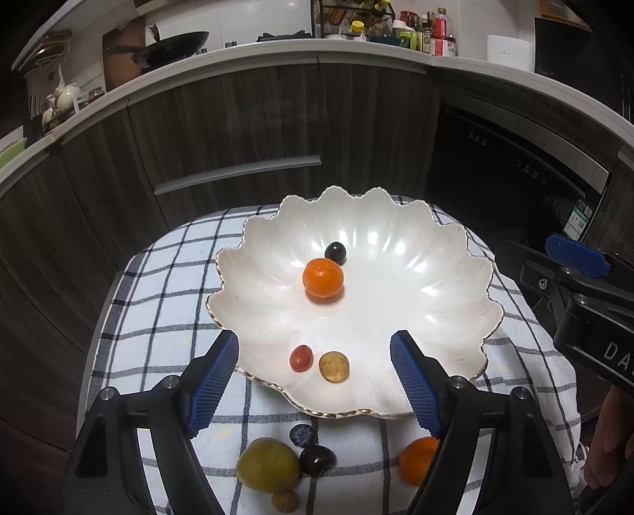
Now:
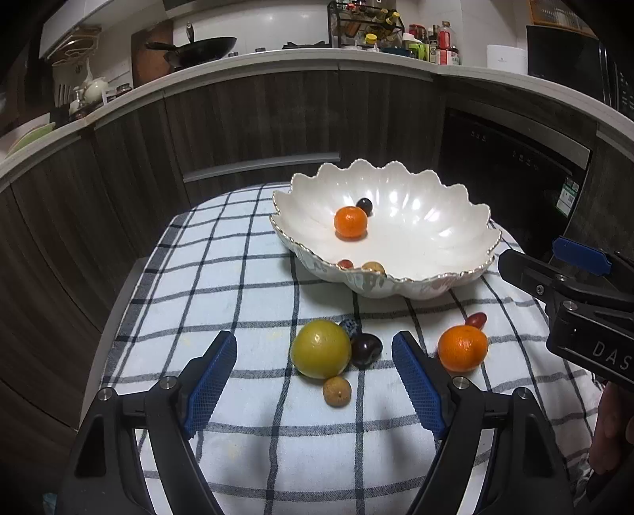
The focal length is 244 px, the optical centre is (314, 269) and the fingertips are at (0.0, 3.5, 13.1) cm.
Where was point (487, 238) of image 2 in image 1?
[487, 311]
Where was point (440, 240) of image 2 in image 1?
[427, 300]
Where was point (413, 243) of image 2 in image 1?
[395, 303]
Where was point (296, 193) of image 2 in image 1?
[249, 243]
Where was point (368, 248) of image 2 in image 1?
[343, 313]
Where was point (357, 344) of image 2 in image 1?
[307, 459]
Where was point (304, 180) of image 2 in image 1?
[261, 223]
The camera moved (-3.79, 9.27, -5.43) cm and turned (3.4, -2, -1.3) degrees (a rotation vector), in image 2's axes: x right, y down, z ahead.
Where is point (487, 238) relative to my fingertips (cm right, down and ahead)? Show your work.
Same point in image 1: (487, 311)
Lens distortion: too large to triangulate
Depth: about 23.0 cm
Right of the camera: about 20.2 cm
Down from the camera: about -3.6 cm
From the fingertips = (right, down, depth) - fingertips = (20.2, -3.6, 23.0) - (0.0, 3.5, 13.1) = (20.2, -7.1, 9.9) cm
Would closing now pinch that exact spot? no
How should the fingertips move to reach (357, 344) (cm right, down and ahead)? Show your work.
Same point in image 1: (307, 459)
Lens distortion: too large to triangulate
Depth: about 18.9 cm
Right of the camera: about 3.5 cm
Down from the camera: about 6.1 cm
From the fingertips = (right, down, depth) - fingertips = (3.5, 6.1, 18.9) - (0.0, 3.5, 13.1) = (3.5, 2.6, 5.8) cm
Would closing now pinch that exact spot? no
